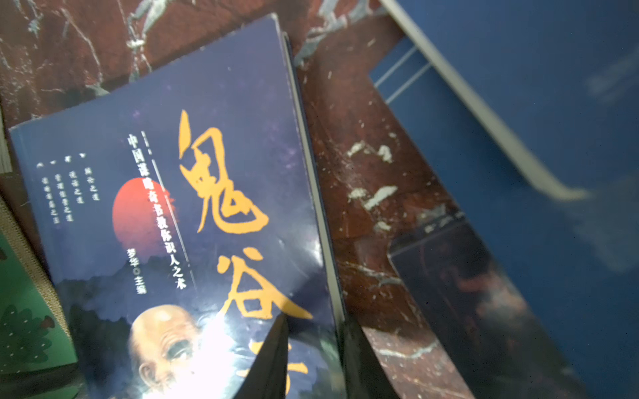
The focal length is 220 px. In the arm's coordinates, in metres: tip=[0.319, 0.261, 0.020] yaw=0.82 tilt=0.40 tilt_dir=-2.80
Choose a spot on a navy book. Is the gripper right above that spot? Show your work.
Navy book: at (169, 173)
Where the gripper would land: (315, 324)
Error right in the image ≈ -0.057 m
Error up in the image ≈ 0.058 m
Image right, in the arm's axes = (cos(yaw), sin(yaw)) = (cos(0.82), sin(0.82)) = (0.682, 0.731)
Image up, in the arm's axes = (-sin(yaw), cos(yaw)) = (-0.731, 0.682)
Move = error right × image right + error up × image up = -0.057 × (0.682, 0.731) + 0.058 × (-0.731, 0.682) = (-0.081, -0.002) m
New position = tip + move = (0.319, 0.261) + (-0.081, -0.002) = (0.238, 0.259) m
Distance to move = √((-0.081)² + (-0.002)²) = 0.081 m
Lined up (within 0.02 m)? 0.081 ≥ 0.02, so no
